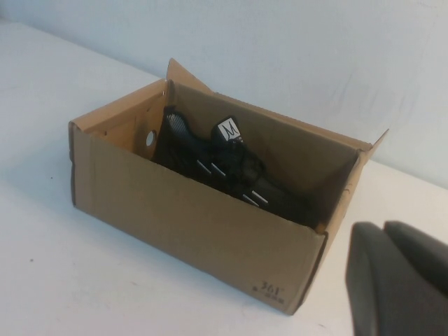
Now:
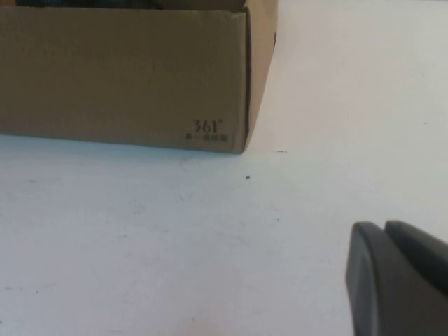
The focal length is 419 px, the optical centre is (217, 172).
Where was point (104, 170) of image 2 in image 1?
[185, 292]
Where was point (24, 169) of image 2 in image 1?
[130, 270]
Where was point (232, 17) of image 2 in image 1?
[315, 236]
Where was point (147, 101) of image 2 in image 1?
[234, 255]
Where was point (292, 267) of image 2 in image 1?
out of view
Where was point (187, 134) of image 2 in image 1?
[254, 287]
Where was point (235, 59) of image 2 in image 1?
[308, 259]
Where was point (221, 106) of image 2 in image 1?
[287, 281]
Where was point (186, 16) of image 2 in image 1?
[283, 223]
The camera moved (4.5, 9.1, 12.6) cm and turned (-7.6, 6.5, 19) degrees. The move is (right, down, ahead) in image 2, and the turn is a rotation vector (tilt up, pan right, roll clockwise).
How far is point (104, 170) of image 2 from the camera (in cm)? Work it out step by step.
Same point in image 1: (185, 292)
Lens distortion: small
Without the rotation = (185, 292) rotated by (7.6, -6.5, -19) degrees = (170, 247)
Shift in y = 247 − 170 = 77 px
Pixels from centre = 247 − 172 = 75 px
Depth = (focal length × move down − pixels from centre × move ahead) / shift = (419 × 9.1 − 75 × 12.6) / 77 = (3812.9 − 945) / 77 = 2867.9 / 77 = 37.2 cm
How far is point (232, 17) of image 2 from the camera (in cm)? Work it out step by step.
Same point in image 1: (315, 236)
Lens distortion: small
Without the rotation = (315, 236) rotated by (7.6, -6.5, -19) degrees = (272, 154)
Shift in y = 154 − 17 = 137 px
Pixels from centre = 154 − 172 = -18 px
Depth = (focal length × move down − pixels from centre × move ahead) / shift = (419 × 9.1 − (-18) × 12.6) / 137 = (3812.9 − (-226.8)) / 137 = 4039.7 / 137 = 29.5 cm
